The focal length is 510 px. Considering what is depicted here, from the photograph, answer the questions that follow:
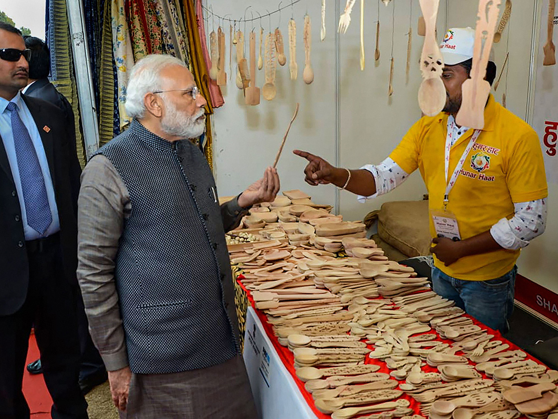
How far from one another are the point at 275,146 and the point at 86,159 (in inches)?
75.6

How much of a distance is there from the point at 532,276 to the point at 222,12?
3.24 m

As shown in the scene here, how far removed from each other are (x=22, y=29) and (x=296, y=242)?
8.56ft

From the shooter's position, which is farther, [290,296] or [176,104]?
[290,296]

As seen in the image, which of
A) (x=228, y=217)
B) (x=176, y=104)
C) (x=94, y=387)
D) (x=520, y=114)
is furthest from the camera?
(x=520, y=114)

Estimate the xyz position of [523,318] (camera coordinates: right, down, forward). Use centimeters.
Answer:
(180, 80, 377)

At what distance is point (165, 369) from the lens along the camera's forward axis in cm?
157

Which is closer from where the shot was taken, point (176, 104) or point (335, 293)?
point (176, 104)

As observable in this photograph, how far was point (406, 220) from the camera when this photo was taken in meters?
4.33

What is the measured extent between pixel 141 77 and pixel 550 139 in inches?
121

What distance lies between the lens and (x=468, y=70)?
1.93m

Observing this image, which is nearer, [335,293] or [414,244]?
[335,293]

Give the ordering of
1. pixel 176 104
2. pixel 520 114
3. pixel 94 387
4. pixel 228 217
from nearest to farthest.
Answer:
pixel 176 104 < pixel 228 217 < pixel 94 387 < pixel 520 114

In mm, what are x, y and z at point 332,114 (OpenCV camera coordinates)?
(489, -861, 4652)

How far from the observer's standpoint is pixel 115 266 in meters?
1.53

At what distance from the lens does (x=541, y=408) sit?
1.30 meters

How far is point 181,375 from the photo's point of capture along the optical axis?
63.4 inches

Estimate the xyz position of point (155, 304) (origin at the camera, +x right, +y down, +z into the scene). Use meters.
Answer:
(-0.37, 0.28, 1.53)

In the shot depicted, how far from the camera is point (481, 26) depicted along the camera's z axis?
3.52 ft

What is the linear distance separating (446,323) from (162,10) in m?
2.87

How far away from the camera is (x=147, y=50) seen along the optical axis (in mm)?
3439

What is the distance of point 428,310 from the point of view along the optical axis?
6.32ft

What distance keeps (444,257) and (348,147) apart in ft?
9.07
